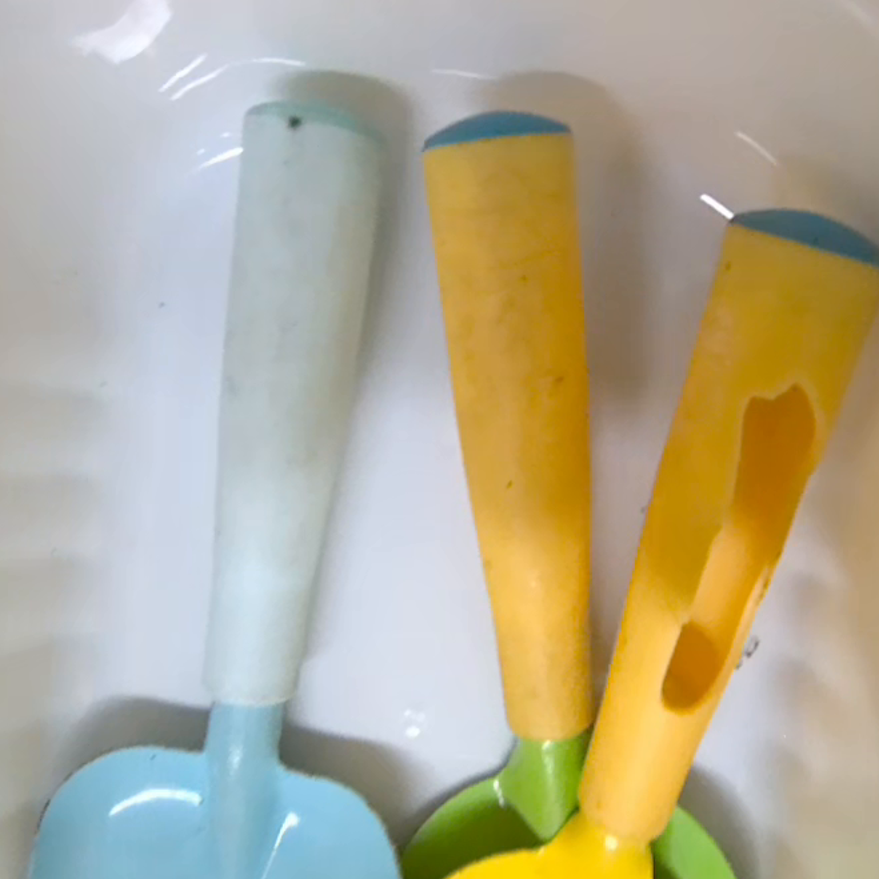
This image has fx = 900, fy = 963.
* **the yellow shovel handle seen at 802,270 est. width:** 2 centimeters
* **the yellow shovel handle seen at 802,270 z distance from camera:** 13 centimeters
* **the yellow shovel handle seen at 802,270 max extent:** 10 centimeters
